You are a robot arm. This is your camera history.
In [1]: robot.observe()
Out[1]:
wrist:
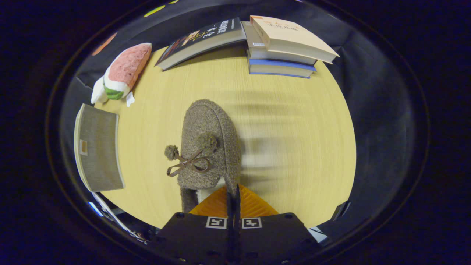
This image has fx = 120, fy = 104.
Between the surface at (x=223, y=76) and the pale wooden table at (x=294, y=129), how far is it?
About 20.4 cm.
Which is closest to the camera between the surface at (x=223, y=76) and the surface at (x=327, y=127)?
The surface at (x=327, y=127).
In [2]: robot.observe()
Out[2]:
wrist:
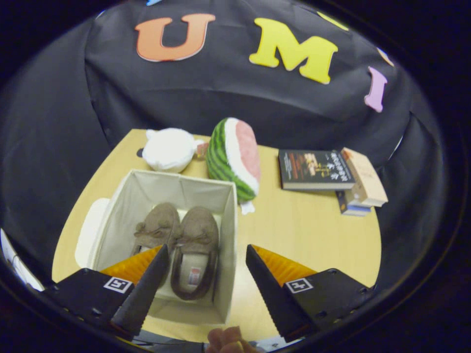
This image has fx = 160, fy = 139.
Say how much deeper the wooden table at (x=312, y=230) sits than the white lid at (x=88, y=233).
About 14.9 cm.
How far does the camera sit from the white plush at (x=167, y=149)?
About 40.4 cm.
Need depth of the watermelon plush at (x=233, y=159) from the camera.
About 37.1 cm.
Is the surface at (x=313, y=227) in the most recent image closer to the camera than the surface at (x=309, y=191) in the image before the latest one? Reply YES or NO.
NO.
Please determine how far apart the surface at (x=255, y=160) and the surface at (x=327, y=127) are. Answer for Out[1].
About 17.7 cm.
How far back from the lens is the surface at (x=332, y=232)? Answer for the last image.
About 39.7 cm.
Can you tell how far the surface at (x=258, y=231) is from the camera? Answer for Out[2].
About 37.8 cm.
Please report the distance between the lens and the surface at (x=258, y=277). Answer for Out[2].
About 10.0 cm.
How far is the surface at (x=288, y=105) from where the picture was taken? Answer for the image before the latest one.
About 21.9 cm.
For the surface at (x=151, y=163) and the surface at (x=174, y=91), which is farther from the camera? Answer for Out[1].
The surface at (x=174, y=91).
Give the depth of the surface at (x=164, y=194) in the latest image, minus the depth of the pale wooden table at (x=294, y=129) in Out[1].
9.4 cm.
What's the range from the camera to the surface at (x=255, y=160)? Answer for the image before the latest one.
About 19.4 cm.
